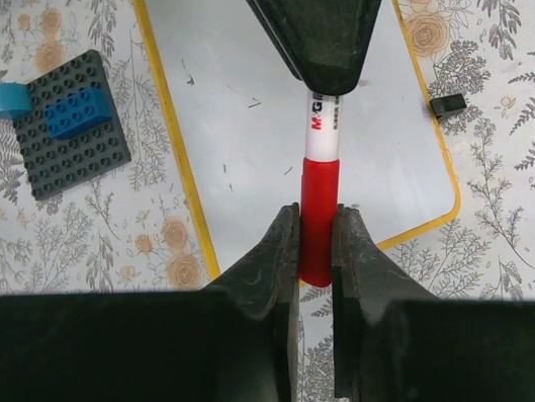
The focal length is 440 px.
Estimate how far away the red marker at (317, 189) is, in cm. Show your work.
True size ≈ 1.0 cm
Endpoints: (302, 189), (337, 191)
Size in the image = √((337 − 302)² + (191 − 189)²) = 35 px
Distance from the camera = focal length × true size ÷ size in the image = 440 × 1.0 ÷ 35 = 12.6 cm
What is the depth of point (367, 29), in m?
0.105
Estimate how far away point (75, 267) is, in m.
0.473
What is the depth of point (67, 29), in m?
0.479
